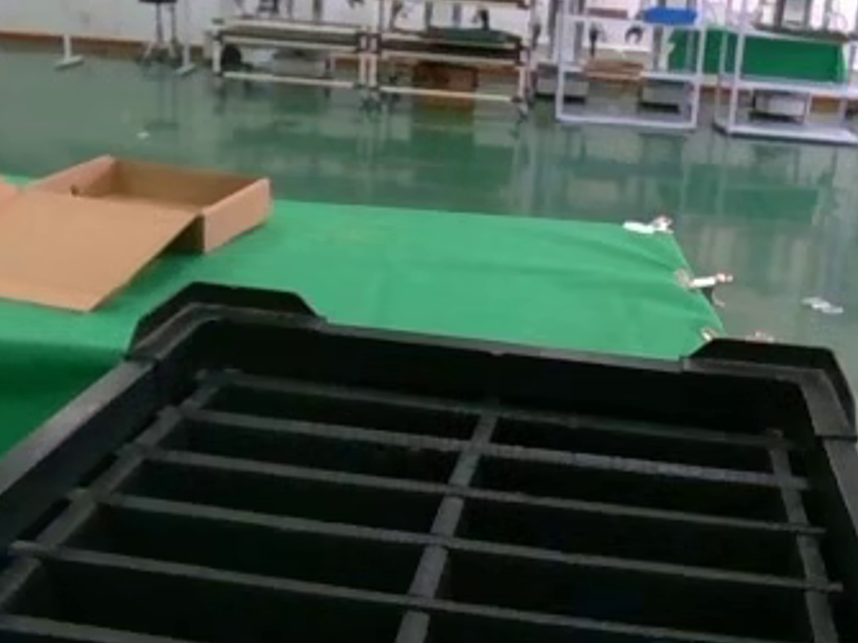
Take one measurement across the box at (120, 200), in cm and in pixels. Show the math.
Actual size ≈ 28.3 cm
Edge pixels: (34, 189), (267, 219)
Size in the image = √((267 - 34)² + (219 - 189)²) = 235 px
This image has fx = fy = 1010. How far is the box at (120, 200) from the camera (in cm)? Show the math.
Distance = focal length × actual size / size in the image = 1010 × 28.3 / 235 = 121.6 cm
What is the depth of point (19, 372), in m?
0.913
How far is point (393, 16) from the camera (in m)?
6.857
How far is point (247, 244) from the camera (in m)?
1.245
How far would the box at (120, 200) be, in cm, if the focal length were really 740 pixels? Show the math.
Distance = focal length × actual size / size in the image = 740 × 28.3 / 235 = 89.1 cm
